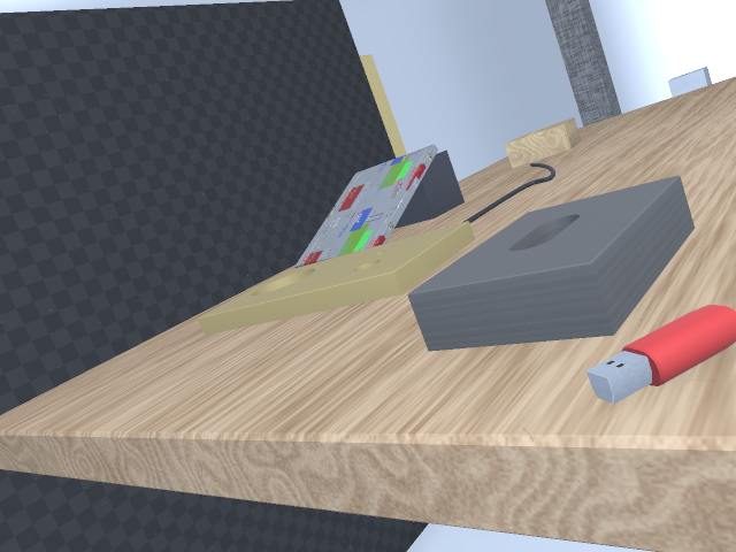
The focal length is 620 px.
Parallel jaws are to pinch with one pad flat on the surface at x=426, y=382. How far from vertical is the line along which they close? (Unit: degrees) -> 0
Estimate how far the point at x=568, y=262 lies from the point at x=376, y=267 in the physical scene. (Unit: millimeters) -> 195
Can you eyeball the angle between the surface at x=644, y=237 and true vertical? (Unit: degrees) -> 0
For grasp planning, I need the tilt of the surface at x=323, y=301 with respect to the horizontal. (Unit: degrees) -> 90
